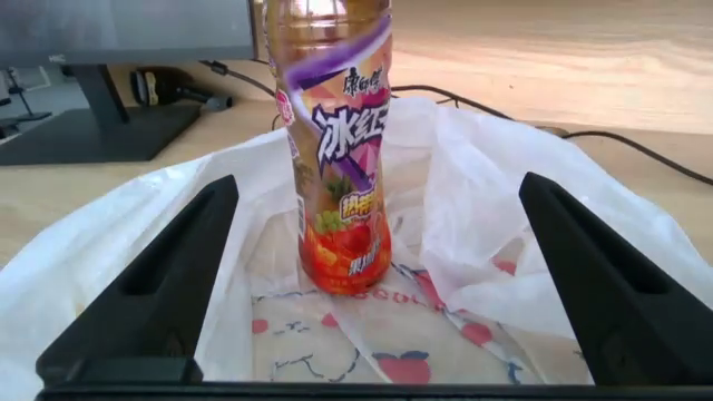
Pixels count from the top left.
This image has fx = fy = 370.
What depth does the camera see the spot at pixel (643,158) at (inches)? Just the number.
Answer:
15.0
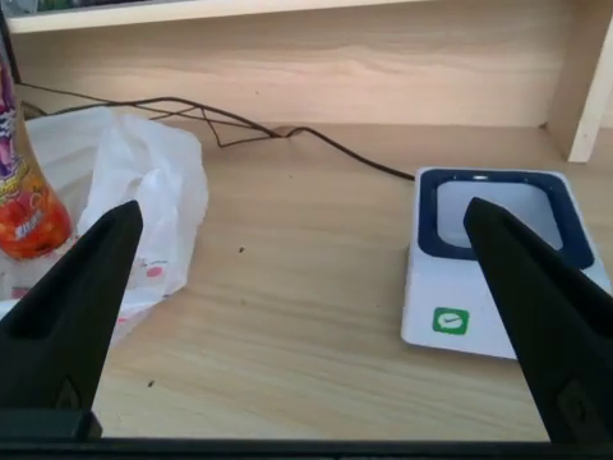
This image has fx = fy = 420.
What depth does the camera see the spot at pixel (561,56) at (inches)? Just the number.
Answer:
21.6
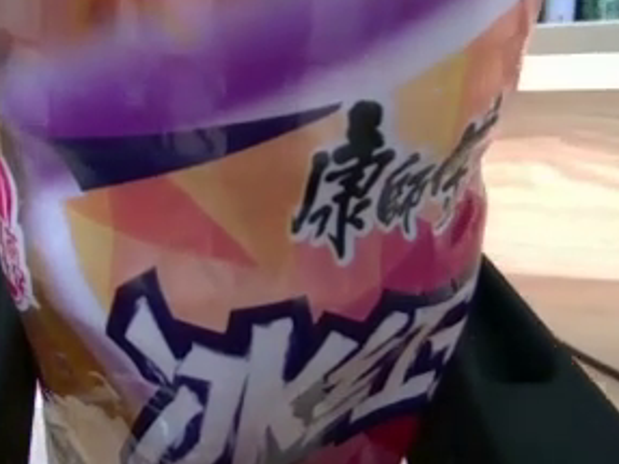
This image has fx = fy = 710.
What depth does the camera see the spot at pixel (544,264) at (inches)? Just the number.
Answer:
23.1
